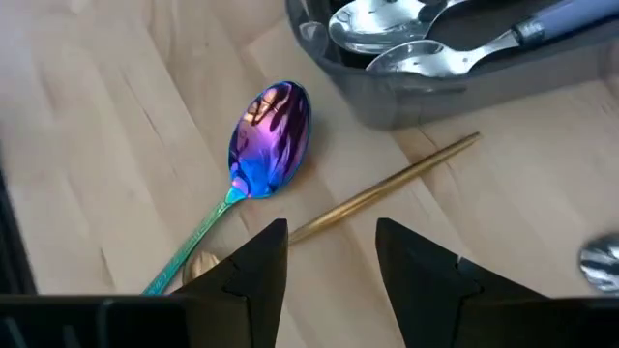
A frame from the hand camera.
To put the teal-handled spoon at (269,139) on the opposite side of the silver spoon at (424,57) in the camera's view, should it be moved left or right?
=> Right.
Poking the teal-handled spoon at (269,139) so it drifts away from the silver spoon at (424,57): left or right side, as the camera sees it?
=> Right.
